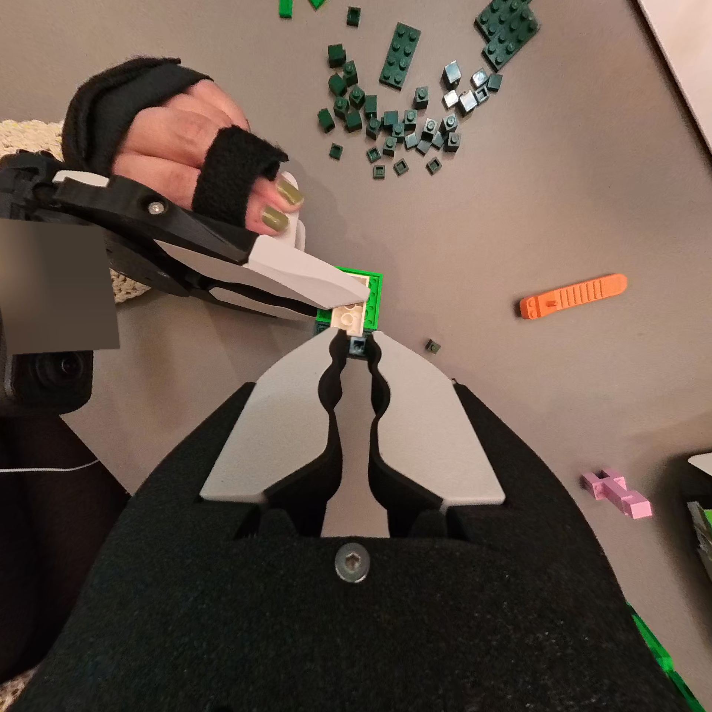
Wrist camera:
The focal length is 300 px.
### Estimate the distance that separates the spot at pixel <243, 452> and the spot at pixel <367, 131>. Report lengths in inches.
~8.7 inches

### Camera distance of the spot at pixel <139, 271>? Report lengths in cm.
I'd estimate 16.2 centimetres.

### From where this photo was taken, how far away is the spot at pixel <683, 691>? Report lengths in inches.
Approximately 8.9 inches.

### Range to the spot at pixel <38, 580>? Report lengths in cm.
About 26.4 centimetres from the camera.

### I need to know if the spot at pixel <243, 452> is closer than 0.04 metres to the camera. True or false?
false

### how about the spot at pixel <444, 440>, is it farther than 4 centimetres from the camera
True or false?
true

